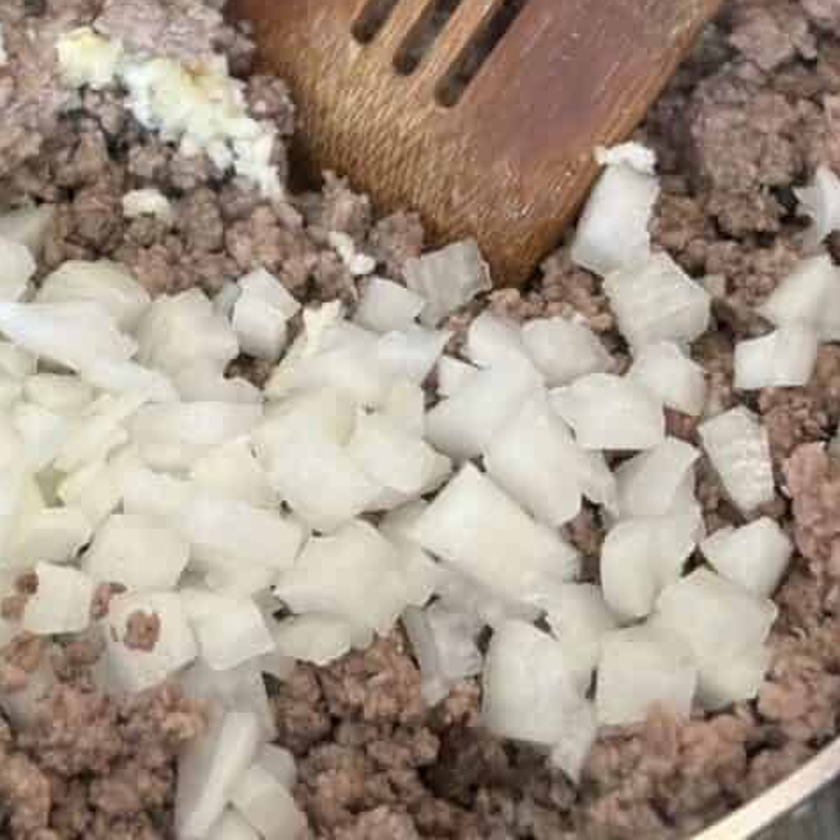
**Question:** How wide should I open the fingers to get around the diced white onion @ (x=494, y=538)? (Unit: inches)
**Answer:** ~0.4 in

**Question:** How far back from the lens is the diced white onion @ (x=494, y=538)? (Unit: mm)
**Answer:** ~517 mm

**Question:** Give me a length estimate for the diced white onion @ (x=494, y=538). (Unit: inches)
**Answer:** ~0.8 in

